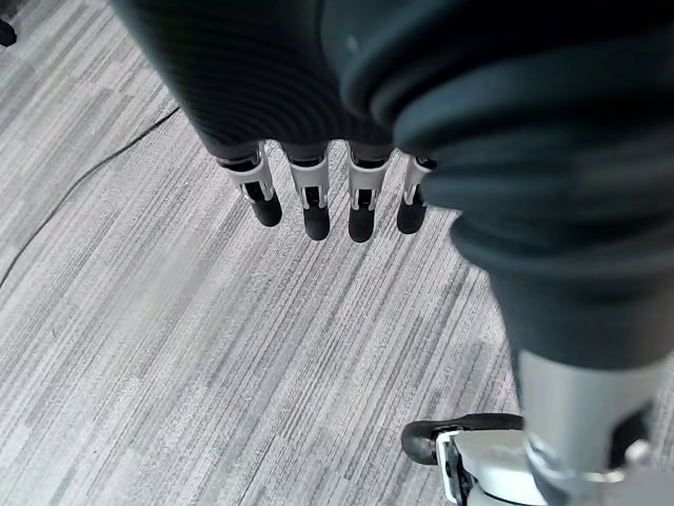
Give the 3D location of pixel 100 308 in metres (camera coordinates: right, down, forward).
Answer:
(-0.406, 0.058, 0.550)

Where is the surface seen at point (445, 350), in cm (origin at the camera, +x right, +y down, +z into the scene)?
(14.9, 11.3, 47.9)

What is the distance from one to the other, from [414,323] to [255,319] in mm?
249

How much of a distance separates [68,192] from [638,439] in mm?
813

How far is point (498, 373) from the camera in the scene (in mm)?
463

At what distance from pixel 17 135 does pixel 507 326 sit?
948 millimetres

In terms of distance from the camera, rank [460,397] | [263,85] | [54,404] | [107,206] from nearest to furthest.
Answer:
[263,85]
[460,397]
[54,404]
[107,206]

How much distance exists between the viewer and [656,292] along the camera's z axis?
1.92 inches

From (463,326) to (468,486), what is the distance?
228 mm

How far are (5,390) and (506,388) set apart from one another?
775 millimetres

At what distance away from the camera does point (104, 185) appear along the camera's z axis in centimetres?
60.6

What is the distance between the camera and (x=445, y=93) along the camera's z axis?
46mm

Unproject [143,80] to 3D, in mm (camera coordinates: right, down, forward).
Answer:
(-400, -385, 655)

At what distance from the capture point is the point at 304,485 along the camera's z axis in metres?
0.452

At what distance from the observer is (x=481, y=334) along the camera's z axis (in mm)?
479

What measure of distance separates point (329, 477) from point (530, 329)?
18.71 inches

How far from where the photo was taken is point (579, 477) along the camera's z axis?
0.370 ft

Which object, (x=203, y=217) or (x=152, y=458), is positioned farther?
(x=203, y=217)

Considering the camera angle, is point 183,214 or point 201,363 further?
point 183,214

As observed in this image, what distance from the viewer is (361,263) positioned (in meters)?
0.527

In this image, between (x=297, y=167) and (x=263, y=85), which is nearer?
(x=263, y=85)

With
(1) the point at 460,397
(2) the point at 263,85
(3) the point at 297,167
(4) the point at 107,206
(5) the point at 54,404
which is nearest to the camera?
(2) the point at 263,85

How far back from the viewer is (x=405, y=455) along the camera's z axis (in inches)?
17.83
